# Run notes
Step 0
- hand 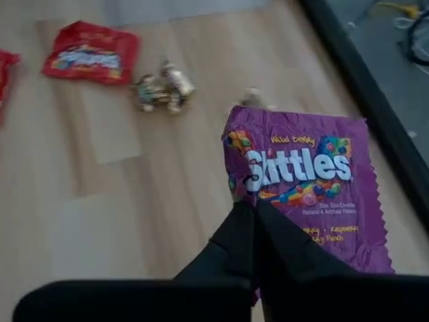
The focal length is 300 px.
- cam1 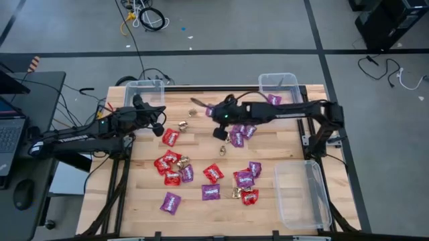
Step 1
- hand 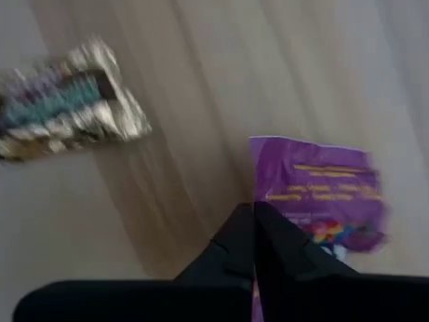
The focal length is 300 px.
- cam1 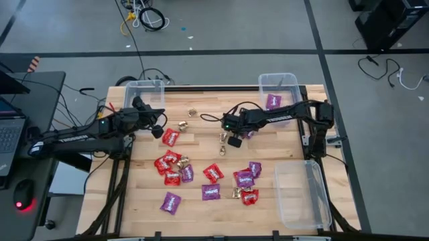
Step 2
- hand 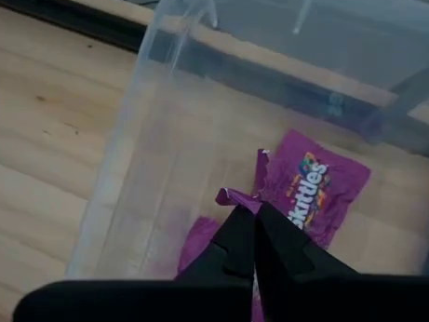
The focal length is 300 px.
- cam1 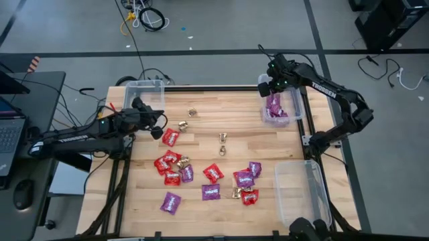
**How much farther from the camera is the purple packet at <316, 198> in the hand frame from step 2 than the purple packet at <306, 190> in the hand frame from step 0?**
11.9 cm

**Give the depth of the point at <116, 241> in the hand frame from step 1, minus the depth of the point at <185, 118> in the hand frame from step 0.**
-18.8 cm

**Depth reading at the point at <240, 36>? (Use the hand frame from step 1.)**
~12.7 cm

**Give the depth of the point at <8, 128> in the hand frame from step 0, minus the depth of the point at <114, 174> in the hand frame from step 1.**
15.0 cm

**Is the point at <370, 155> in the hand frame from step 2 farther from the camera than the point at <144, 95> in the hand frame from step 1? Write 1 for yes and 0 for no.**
1

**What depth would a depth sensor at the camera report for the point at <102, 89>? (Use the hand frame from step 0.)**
~30.0 cm

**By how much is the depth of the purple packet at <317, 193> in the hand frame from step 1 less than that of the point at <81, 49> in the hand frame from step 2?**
13.8 cm

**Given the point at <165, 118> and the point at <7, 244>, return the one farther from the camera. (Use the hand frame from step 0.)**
The point at <165, 118>

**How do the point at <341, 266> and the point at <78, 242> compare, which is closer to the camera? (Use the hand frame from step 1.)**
The point at <341, 266>

